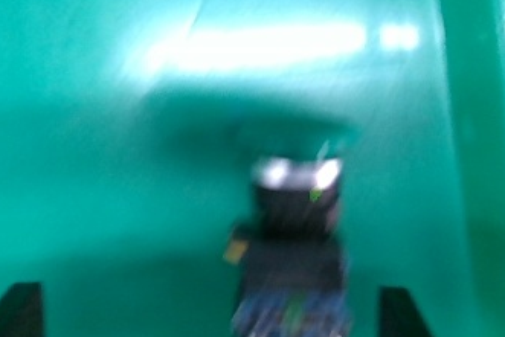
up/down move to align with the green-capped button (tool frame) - 0.003 m up
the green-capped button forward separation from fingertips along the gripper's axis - 0.025 m
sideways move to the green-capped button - 0.022 m to the right
